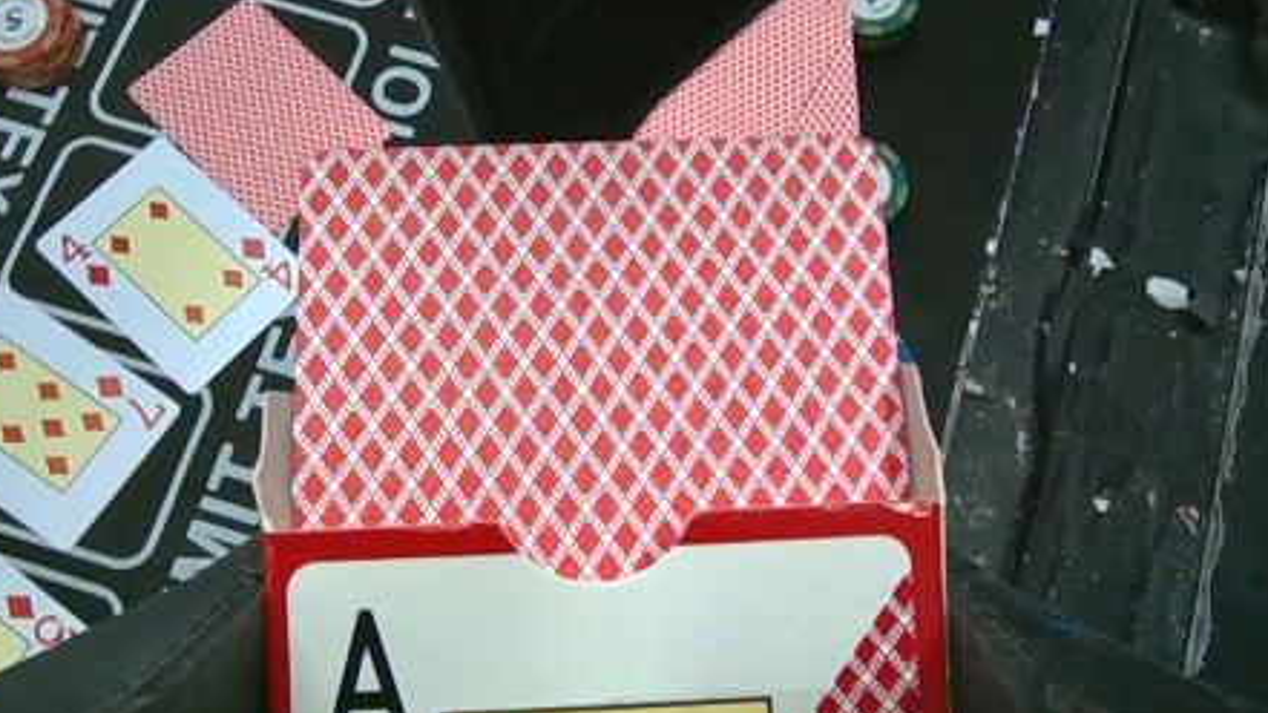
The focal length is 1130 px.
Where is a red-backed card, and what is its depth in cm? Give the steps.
Pixel: (248, 99)
Edges: (204, 168), (315, 56)
Size in the image = sqrt((315 - 204)**2 + (168 - 56)**2) = 158 px
True size ~ 6.3 cm
Depth = focal length * true size / size in the image = 1130 * 6.3 / 158 = 45.1 cm
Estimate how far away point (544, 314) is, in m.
0.115
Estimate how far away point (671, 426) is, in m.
0.112
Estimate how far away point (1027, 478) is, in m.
0.417
